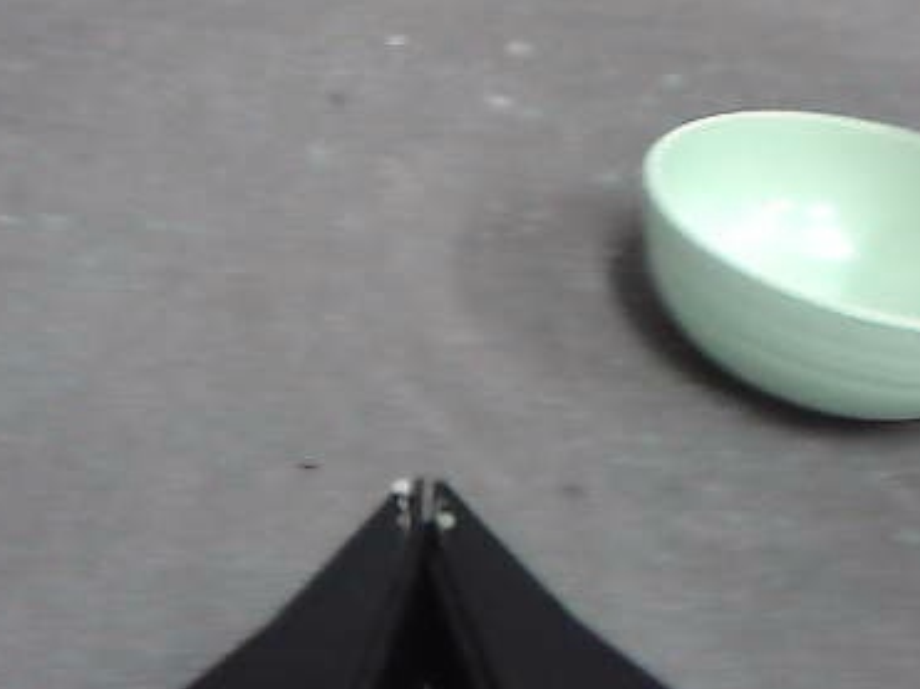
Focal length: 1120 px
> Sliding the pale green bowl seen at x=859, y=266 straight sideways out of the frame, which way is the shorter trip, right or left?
right
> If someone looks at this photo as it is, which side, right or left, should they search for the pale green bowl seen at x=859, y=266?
right
